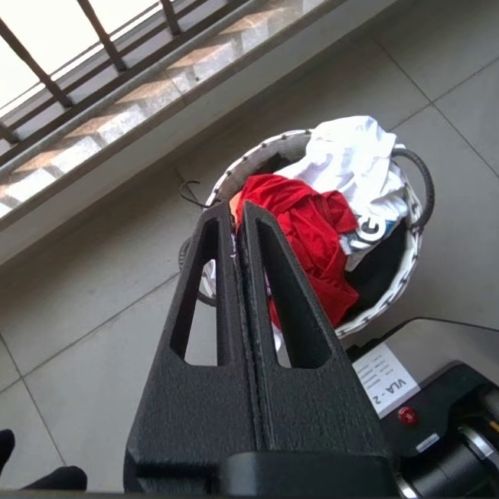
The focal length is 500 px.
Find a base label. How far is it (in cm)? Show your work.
Pixel: (381, 386)
Endpoints: (365, 353), (401, 403)
Span in pixels = √((401 - 365)² + (403 - 353)²) = 62 px
Real span ≈ 10.2 cm
Distance from the camera = focal length × real span / span in pixels = 500 × 10.2 / 62 = 82.3 cm
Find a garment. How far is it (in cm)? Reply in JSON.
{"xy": [305, 239], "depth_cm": 78.6}
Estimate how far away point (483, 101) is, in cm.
119.0
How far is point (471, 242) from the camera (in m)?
1.136
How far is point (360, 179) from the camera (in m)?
0.834
